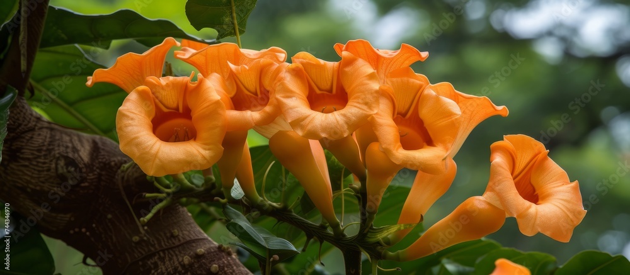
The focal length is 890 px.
End to end, the flower cluster at pixel [340, 124] spans about 0.222 m.
In the real scene, the flower cluster at pixel [340, 124] and the green leaf at pixel [106, 29] are separated by 0.217 m, point to point.
